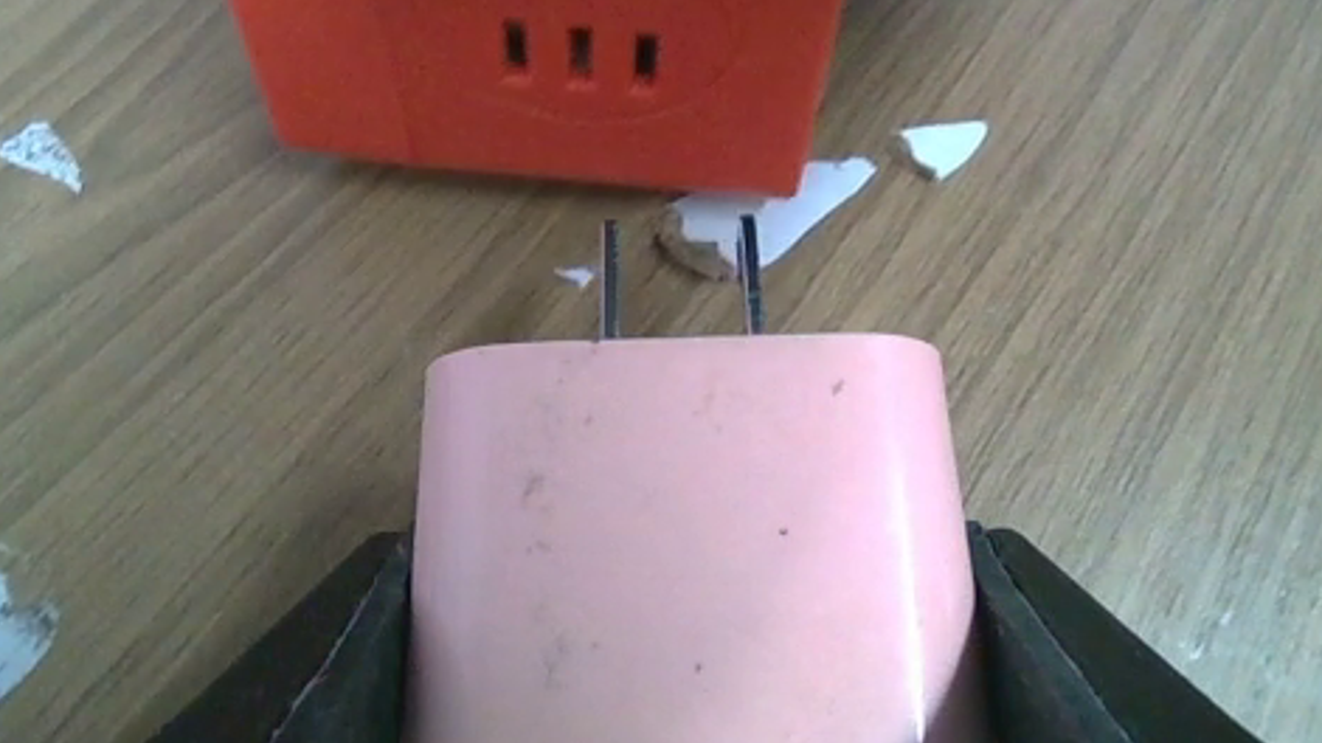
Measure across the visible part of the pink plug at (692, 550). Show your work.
Real span ≈ 4.1 cm
Edge pixels: (414, 550), (966, 550)
Span in pixels = 966 − 414 = 552 px
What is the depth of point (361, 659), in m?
0.072
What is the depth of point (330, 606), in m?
0.076
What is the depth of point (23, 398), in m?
0.117
